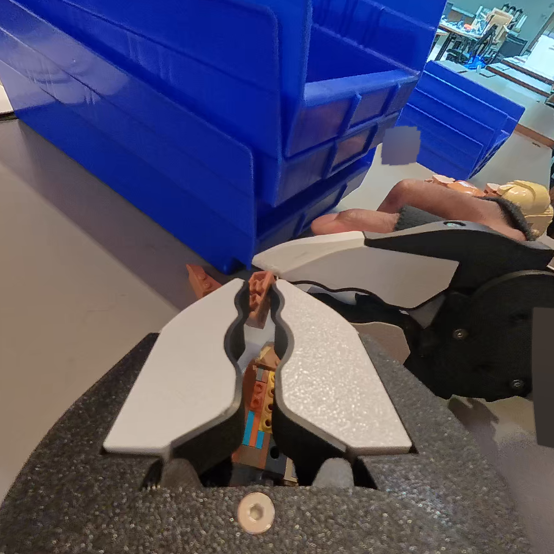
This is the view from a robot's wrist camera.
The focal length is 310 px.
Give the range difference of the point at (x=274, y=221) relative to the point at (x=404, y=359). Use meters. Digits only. 0.047
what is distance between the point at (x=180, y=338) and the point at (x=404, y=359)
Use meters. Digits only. 0.122
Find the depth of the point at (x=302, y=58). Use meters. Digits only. 0.126
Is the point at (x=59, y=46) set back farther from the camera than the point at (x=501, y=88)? No
